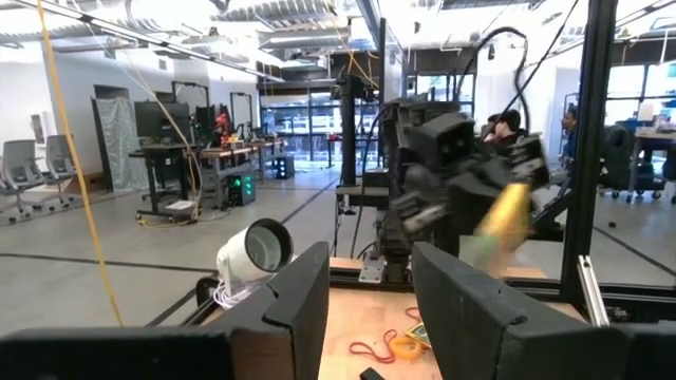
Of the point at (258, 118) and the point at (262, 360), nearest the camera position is the point at (262, 360).
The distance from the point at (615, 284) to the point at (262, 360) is 0.9 m.
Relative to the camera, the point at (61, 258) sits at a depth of 3.2 m.
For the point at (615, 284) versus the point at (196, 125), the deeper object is the point at (196, 125).
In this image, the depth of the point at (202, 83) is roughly 5.6 m.
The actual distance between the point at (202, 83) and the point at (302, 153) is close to 2.0 m.
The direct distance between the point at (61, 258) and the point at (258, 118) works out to 3.5 m.
